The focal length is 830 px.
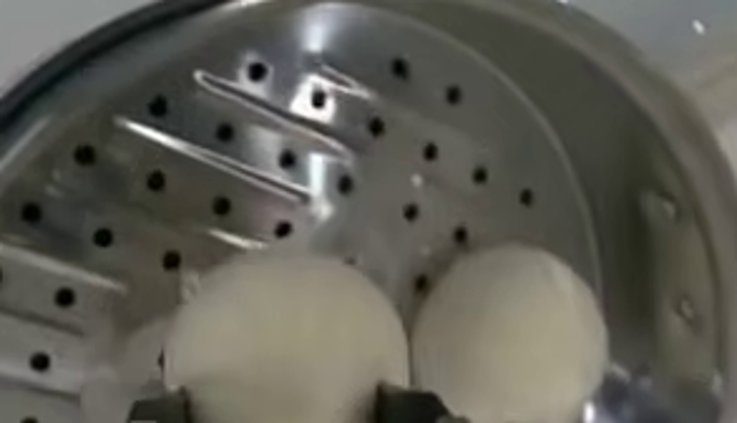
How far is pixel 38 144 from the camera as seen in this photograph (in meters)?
0.23

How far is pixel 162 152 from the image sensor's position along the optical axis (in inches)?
10.44

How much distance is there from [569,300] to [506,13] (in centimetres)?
11.8

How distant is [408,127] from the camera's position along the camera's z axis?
0.31m

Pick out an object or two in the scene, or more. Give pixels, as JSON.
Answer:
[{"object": "bun", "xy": [280, 358]}]

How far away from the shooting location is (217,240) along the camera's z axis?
280 millimetres

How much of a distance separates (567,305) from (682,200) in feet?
0.17

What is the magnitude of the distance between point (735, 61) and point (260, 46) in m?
0.32

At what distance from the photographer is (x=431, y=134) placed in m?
0.31

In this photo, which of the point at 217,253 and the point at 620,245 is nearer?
the point at 217,253

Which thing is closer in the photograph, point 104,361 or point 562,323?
point 104,361

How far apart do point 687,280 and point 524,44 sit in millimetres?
106

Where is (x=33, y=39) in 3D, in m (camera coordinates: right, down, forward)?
(-0.159, -0.082, 0.376)

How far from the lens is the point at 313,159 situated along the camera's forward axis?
29.1 cm

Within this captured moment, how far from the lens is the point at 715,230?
29.4 cm

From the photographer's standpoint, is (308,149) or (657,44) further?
(657,44)

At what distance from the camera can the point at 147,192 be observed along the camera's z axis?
26.5 cm

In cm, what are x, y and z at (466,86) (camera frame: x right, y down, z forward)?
(3.5, -4.6, 31.4)
